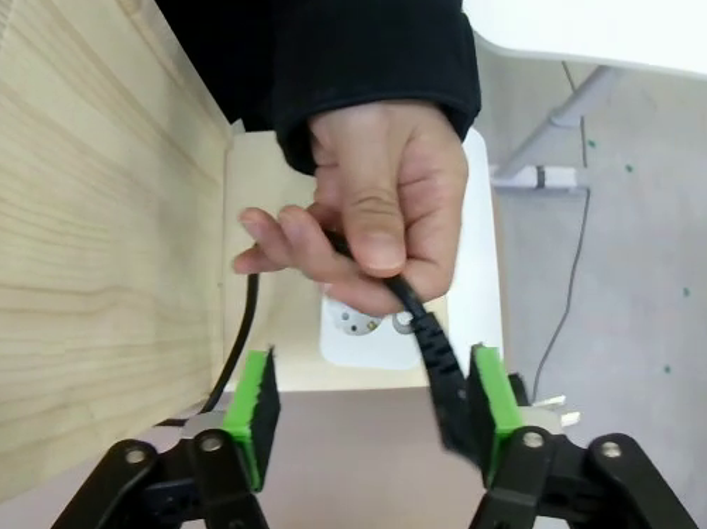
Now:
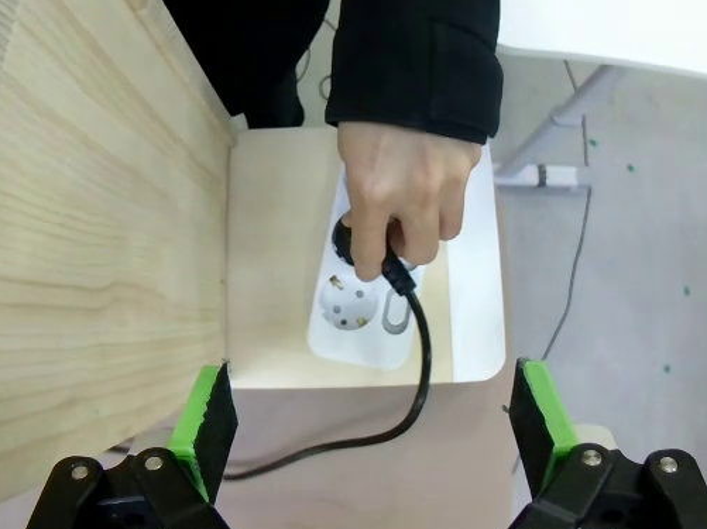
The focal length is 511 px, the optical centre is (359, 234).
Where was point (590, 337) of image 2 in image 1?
[589, 339]
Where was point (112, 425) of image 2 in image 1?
[107, 428]
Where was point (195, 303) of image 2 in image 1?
[191, 307]
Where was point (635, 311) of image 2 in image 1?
[635, 312]
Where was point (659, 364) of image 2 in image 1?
[659, 365]
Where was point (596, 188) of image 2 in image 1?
[595, 189]
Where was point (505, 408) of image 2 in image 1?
hidden
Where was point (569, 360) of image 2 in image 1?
[568, 361]
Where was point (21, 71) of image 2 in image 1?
[15, 76]
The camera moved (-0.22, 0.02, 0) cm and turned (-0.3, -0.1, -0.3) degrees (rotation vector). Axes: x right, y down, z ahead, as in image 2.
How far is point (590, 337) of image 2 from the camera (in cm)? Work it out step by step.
Match in image 1: (589, 339)
Lens distortion: too large to triangulate
Depth ≈ 127.6 cm
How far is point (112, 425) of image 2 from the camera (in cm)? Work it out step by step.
Match in image 1: (107, 428)
Lens distortion: too large to triangulate
Depth ≈ 16.9 cm
